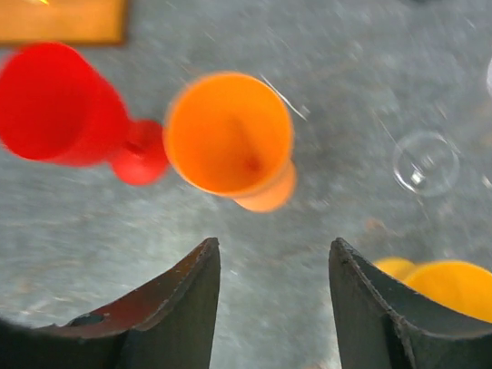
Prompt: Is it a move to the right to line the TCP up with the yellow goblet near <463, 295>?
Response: yes

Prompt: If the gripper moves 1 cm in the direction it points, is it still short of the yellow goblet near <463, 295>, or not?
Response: yes

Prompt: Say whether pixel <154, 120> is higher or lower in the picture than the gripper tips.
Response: higher

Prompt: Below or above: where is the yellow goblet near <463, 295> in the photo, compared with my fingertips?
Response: below

